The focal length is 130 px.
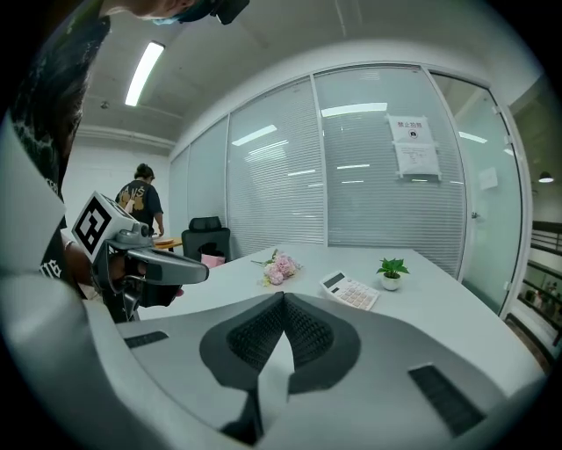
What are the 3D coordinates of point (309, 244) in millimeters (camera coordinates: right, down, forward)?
(210, 143, 1063)

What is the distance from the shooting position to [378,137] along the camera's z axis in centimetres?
75.7

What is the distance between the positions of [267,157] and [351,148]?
2.488ft

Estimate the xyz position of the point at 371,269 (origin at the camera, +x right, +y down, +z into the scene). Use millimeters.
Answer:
(385, 184, 505)

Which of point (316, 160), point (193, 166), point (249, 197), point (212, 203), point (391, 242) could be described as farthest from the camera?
point (193, 166)

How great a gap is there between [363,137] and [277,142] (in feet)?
2.440

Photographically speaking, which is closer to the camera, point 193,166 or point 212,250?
point 212,250

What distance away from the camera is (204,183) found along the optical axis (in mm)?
1712

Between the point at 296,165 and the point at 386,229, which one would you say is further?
the point at 296,165

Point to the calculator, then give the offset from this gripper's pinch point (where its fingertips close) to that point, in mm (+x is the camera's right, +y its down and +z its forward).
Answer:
[351,289], offset (201, 125, 229)

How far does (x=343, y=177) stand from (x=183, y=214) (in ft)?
8.416

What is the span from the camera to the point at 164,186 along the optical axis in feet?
8.058

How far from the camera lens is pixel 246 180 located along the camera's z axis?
1329 millimetres

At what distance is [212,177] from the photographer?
63.40 inches

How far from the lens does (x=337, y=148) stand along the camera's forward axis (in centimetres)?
91.0

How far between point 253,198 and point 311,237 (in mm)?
694

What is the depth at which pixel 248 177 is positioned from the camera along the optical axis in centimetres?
131.3

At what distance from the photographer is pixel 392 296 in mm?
299
